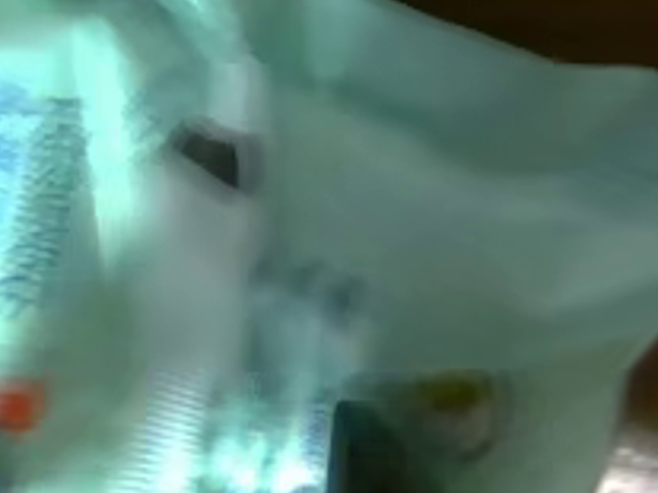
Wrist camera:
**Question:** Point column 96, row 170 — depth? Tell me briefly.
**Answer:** I'd say 3.7 inches.

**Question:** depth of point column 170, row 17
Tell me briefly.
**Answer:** 3.7 inches or so.

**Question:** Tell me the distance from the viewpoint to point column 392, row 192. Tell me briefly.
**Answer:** I'd estimate 3.7 inches.

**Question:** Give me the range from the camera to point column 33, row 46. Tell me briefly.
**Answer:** 3.7 inches or so.

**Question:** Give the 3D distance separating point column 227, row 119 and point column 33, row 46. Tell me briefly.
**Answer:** ~0.8 inches

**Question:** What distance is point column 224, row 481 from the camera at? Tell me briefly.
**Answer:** It's roughly 3.8 inches from the lens.

